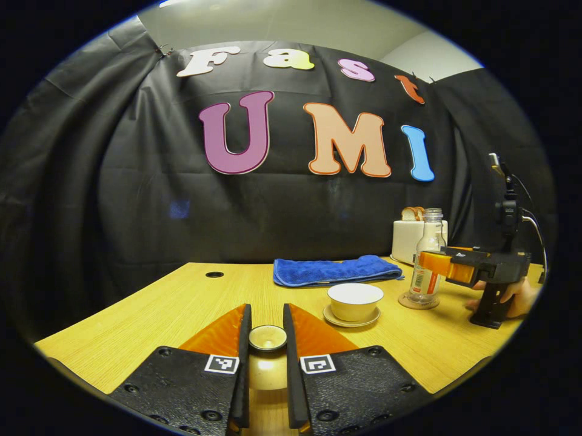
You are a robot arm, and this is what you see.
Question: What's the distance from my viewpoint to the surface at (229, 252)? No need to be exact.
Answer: 64 centimeters

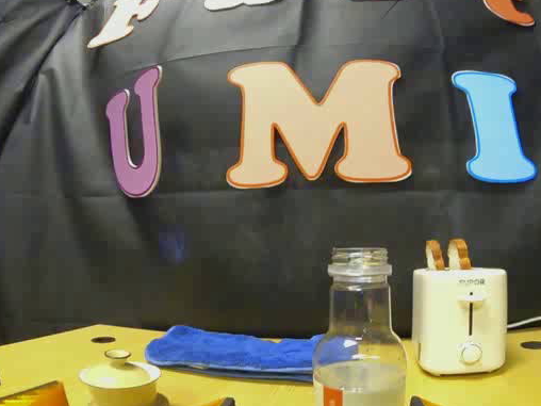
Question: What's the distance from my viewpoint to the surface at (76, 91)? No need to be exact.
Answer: 84 centimeters

